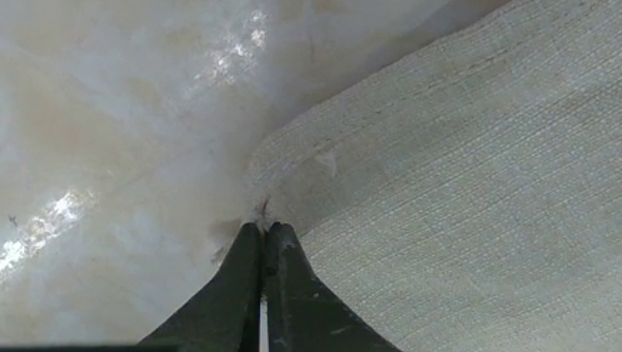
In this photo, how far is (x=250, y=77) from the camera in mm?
143

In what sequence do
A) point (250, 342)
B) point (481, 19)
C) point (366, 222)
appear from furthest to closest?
point (366, 222) → point (481, 19) → point (250, 342)

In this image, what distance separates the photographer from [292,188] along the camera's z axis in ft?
0.510

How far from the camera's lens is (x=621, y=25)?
0.130 meters

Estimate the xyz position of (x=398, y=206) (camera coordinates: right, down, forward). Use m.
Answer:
(0.021, 0.007, 0.155)

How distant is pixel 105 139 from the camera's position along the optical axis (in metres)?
0.154

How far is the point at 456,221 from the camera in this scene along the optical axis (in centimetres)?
15.5

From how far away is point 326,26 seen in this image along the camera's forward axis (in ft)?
0.446

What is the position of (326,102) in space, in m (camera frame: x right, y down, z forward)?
(0.003, -0.017, 0.145)

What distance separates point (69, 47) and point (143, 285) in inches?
2.79

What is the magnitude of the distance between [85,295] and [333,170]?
86 millimetres

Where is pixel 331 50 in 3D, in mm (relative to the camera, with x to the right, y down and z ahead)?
(4, -28, 139)

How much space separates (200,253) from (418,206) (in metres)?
0.060

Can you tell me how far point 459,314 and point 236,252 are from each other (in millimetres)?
74

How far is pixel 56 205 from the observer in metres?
0.165

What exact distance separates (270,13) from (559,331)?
111mm

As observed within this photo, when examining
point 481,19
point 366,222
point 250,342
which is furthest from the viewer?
point 366,222

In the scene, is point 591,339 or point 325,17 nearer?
point 325,17

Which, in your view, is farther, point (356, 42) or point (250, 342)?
point (356, 42)

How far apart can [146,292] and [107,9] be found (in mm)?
82

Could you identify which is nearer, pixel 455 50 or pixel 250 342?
pixel 250 342

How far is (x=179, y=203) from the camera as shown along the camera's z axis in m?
0.162

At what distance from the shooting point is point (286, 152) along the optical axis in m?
0.151
